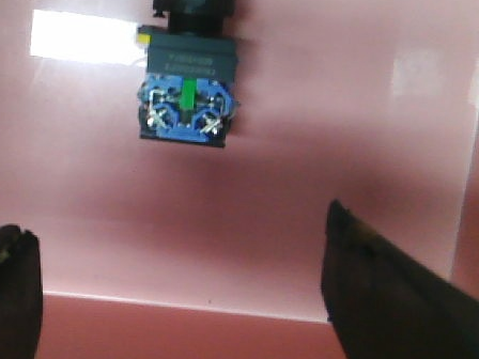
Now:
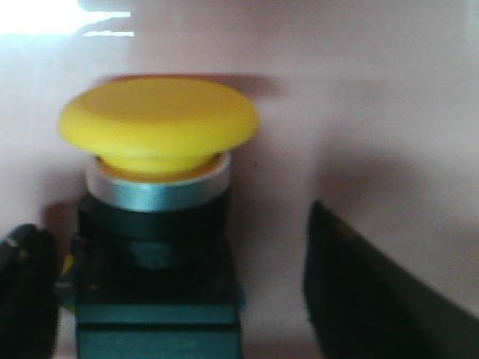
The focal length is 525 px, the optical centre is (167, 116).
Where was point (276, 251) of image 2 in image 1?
[260, 59]
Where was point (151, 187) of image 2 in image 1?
out of view
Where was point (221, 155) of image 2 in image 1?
out of view
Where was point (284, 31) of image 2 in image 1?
out of view
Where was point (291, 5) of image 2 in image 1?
out of view
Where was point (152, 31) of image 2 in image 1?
out of view
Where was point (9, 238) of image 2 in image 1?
on the gripper
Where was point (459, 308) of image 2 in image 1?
on the gripper
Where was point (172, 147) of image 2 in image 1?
out of view
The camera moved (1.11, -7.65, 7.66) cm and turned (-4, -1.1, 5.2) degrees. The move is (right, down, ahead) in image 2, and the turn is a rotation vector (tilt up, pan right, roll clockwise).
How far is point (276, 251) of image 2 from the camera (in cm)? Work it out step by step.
In image 1: (260, 59)
Lens distortion: small
Without the rotation = (260, 59) rotated by (4, 1.1, -5.2) degrees = (264, 13)
Disparity in y = 13 - 251 = -238 px
Pixels from centre = 13 - 116 = -103 px
Depth = (focal length * move down - pixels from centre * move ahead) / disparity = (525 * (-7.65) - (-103) * 7.66) / (-238) = (-4016.25 - (-788.98)) / (-238) = -3227.27 / (-238) = 13.6 cm
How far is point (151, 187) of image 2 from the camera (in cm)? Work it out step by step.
In image 1: out of view, so can't triangulate
Estimated depth: about 9.4 cm
